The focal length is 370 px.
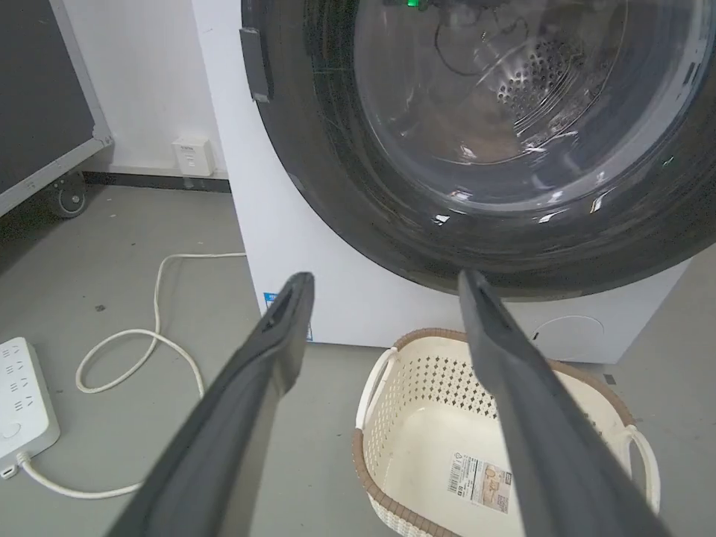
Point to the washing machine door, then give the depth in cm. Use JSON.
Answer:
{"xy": [333, 186], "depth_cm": 41.2}

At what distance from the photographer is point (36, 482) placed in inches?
20.39

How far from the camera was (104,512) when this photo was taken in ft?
1.60

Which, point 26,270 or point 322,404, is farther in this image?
point 26,270

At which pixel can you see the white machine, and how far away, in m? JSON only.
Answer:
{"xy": [289, 231], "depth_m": 0.496}

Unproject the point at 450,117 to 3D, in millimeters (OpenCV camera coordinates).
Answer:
(106, -174, 407)

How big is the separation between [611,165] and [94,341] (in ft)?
2.85

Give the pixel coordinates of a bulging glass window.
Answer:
(512, 89)

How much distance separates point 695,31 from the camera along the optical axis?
276 millimetres

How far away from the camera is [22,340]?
0.68 metres

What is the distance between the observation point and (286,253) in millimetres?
523

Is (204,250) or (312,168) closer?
(312,168)

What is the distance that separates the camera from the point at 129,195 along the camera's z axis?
1126 mm

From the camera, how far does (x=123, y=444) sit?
555 millimetres

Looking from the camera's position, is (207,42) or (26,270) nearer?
(207,42)

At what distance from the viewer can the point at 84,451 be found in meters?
0.55

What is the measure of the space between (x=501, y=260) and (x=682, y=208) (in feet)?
0.63

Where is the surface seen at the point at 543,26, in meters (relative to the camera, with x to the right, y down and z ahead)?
(0.183, -0.241, 0.334)

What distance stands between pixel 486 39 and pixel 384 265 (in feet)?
0.91

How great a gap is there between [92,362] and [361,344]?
47.4 cm
